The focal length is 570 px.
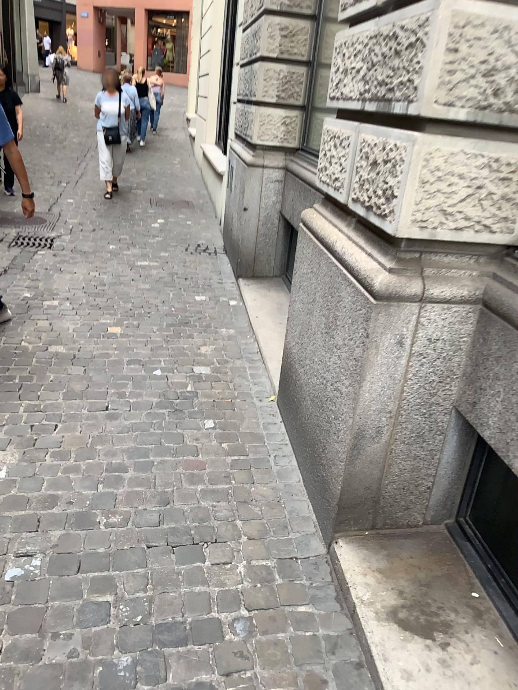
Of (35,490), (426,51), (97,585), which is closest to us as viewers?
(426,51)

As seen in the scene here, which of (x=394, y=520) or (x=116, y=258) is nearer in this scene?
(x=394, y=520)

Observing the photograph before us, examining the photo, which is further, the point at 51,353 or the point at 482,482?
the point at 51,353

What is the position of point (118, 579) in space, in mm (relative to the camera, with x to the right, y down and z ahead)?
(-427, 743, 1762)

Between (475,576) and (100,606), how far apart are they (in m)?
1.13

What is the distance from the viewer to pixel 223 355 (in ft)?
11.1

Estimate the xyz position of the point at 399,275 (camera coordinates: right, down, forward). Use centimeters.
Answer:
(40, -18, 162)

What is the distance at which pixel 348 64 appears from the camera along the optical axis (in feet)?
6.80

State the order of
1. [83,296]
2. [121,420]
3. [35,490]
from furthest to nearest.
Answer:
[83,296], [121,420], [35,490]

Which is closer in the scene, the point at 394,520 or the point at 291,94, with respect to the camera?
the point at 394,520

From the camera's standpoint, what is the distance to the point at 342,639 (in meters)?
1.63

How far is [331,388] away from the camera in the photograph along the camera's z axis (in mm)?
1935

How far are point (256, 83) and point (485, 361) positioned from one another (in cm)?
359

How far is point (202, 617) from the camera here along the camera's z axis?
1.66 meters

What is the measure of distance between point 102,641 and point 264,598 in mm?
480

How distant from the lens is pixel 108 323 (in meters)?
3.68

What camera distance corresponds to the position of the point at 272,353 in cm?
350

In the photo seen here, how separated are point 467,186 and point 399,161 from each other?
19cm

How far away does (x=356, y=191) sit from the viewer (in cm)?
200

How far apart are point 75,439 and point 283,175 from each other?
9.50 ft

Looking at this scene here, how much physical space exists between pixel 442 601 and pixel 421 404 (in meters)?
0.57

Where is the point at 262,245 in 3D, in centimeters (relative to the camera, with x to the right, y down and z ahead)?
(3, -77, 478)

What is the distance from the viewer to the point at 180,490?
2207 millimetres
